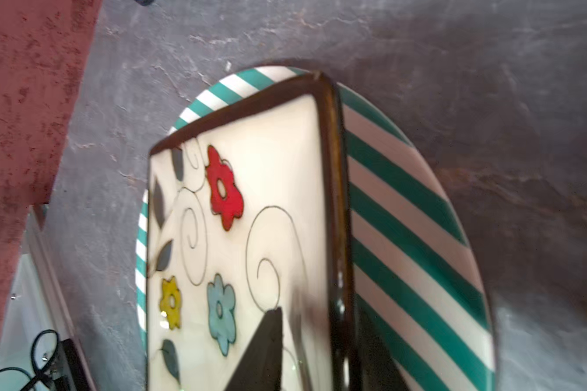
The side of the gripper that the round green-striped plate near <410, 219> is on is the right.
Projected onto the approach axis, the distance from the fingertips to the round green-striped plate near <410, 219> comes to 0.04 m.
